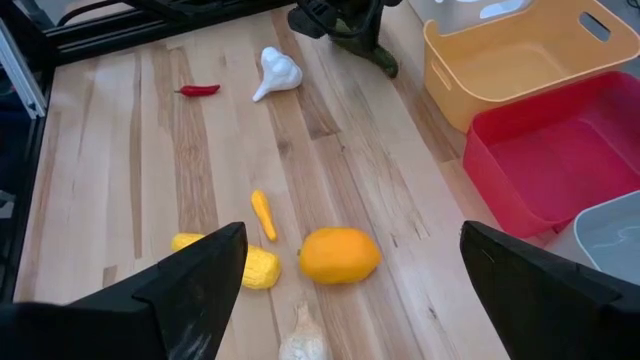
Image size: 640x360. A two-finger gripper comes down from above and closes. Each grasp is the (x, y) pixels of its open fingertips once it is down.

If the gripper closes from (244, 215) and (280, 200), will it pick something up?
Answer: Yes

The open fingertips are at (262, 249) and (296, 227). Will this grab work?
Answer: No

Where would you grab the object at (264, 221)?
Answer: [[251, 225], [282, 209]]

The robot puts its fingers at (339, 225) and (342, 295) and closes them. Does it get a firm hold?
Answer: Yes

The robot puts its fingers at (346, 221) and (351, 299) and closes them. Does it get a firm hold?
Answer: Yes

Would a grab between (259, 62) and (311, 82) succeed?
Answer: Yes

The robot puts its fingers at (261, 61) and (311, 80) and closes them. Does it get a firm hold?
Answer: Yes

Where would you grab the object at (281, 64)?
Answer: [[257, 67], [306, 84]]

